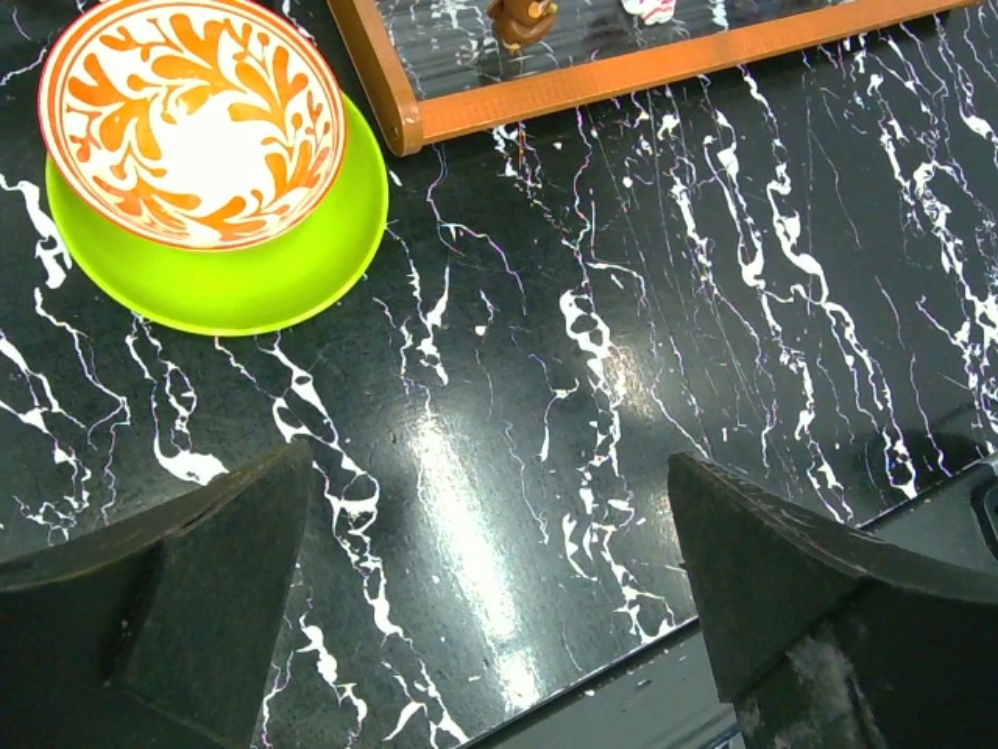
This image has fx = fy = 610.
Operator: Exercise: find the lateral displacement from the fingertips to the green plate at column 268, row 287.
Robot: 0.113 m left.
Operator: Tell me how far the end effector's fingertips are from the brown figurine.
Robot: Roughly 0.261 m.
Operator: How far is the patterned bowl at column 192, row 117 from the end effector fingertips?
Robot: Roughly 0.245 m.
Operator: How far to go forward till I'm level with the green plate?
Robot: Roughly 0.145 m.
